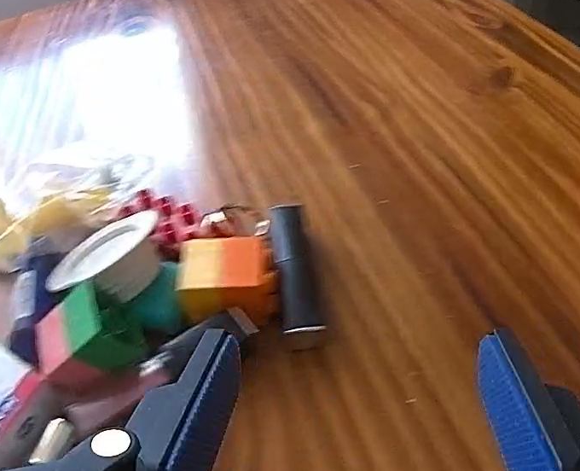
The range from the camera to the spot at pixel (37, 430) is 20.2 cm.
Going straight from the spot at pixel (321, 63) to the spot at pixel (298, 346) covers 29.3 cm.
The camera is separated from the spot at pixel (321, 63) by 44.7 cm.
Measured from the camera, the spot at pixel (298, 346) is 23.9 cm away.
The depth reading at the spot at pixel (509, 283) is 25.8 cm.
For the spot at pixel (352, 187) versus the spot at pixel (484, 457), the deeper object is the spot at pixel (352, 187).
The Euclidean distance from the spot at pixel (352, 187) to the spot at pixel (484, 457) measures 18.3 cm.
